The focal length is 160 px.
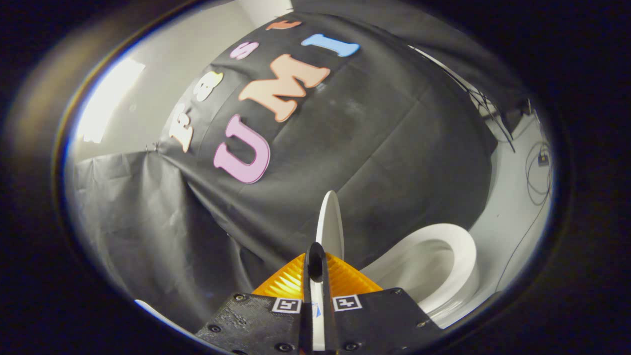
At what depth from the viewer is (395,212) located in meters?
0.53

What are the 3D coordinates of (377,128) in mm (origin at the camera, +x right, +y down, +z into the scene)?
(215, -200, 515)

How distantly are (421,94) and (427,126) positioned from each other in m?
0.16

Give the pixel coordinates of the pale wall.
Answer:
[168, 63]

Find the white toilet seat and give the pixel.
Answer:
(444, 263)

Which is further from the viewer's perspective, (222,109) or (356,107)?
(222,109)

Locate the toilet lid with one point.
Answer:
[330,226]

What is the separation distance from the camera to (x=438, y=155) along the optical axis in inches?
18.07

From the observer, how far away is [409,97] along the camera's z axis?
0.46m

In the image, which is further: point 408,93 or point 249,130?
point 249,130

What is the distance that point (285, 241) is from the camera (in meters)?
0.65

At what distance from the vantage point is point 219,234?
597 mm

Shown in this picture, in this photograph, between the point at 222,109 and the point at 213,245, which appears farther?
the point at 222,109

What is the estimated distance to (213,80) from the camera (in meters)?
0.65

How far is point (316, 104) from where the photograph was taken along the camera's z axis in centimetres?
55.9

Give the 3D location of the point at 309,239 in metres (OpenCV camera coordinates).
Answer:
(-0.024, 0.291, 0.623)

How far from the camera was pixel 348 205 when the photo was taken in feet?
1.87

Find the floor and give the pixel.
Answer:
(514,218)

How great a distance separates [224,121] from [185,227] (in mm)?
599

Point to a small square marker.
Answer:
(286, 305)

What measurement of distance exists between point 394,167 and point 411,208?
0.19 m

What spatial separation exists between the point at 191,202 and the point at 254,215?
0.37 meters
